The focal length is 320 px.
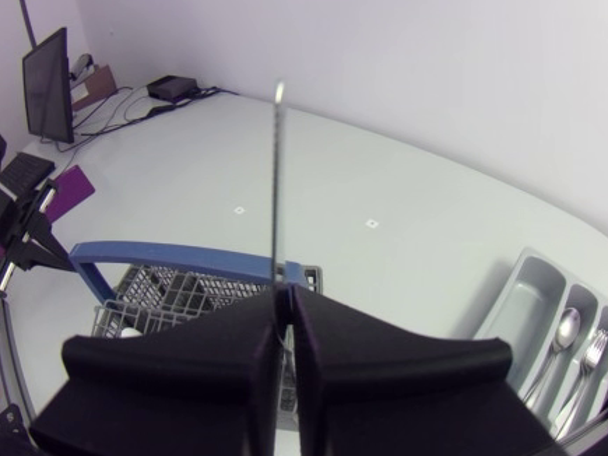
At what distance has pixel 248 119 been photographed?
839mm

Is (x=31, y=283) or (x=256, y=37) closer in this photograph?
(x=31, y=283)

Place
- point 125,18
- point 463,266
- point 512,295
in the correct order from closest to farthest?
point 512,295, point 463,266, point 125,18

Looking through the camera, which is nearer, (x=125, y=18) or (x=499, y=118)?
(x=499, y=118)

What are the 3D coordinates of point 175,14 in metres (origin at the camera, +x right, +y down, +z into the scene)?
(-0.491, -0.815, 0.947)

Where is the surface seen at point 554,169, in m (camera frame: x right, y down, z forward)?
(0.493, -0.104, 0.473)

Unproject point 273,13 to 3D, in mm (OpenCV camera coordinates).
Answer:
(-77, -563, 696)

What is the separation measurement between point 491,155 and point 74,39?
2.904 m

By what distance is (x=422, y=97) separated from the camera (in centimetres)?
59.7

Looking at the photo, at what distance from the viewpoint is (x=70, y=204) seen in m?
0.640

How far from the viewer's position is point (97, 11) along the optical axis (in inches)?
55.37

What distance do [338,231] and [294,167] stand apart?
20.7 centimetres

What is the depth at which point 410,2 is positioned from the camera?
1.551 feet

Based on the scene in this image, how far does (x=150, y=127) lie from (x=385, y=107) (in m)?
0.719

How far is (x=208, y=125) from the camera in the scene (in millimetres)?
848

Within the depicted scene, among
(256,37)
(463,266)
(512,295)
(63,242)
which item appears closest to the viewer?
(512,295)

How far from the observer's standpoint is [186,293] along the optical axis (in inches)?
12.12

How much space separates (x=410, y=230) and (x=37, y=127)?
4.680ft

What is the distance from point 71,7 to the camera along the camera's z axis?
1.559 metres

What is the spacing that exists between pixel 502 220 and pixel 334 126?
1.498ft

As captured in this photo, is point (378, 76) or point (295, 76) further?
point (295, 76)

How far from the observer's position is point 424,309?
0.392m

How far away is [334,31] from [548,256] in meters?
0.641
